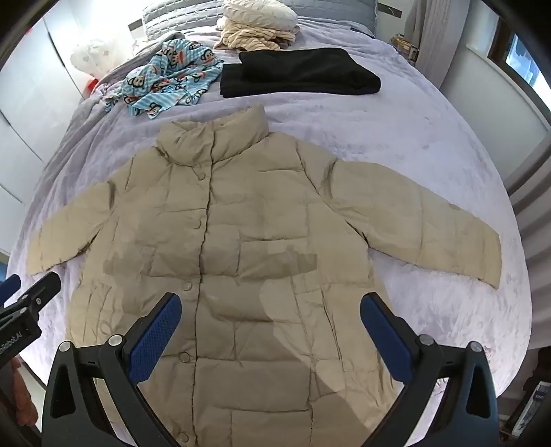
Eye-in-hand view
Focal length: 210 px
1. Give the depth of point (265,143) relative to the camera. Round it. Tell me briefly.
About 36 centimetres from the camera.
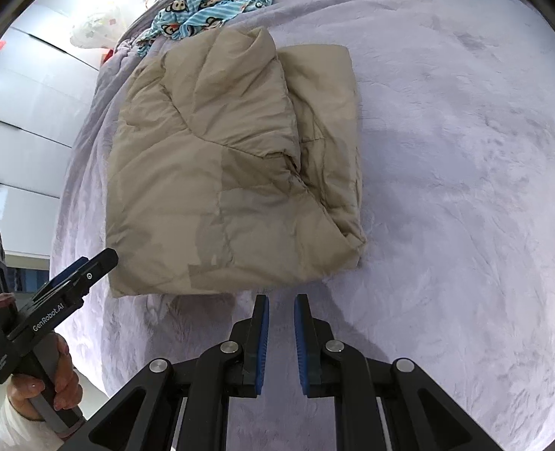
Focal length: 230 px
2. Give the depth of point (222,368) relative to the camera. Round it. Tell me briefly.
About 6 centimetres from the camera.
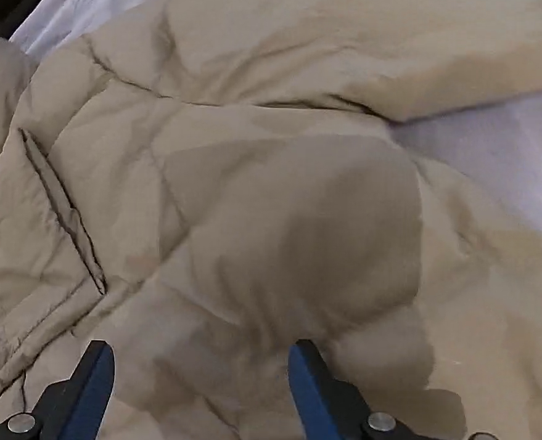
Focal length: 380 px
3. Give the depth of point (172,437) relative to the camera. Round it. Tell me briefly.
About 12 centimetres from the camera.
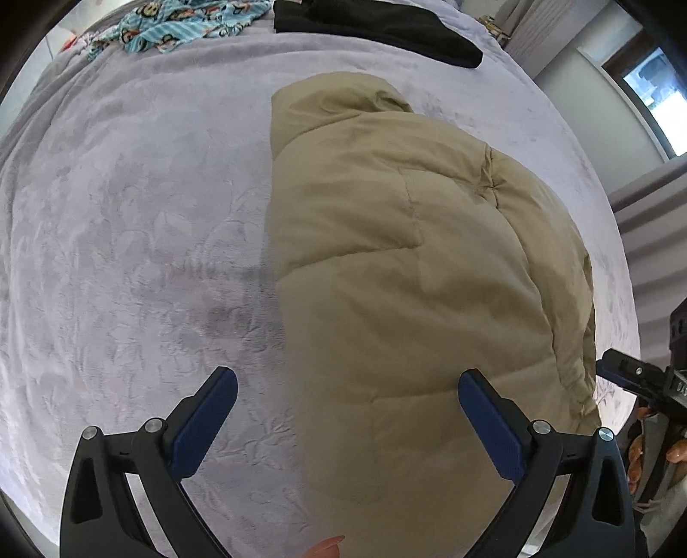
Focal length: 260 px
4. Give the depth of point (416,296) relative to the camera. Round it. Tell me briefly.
About 12 centimetres from the camera.
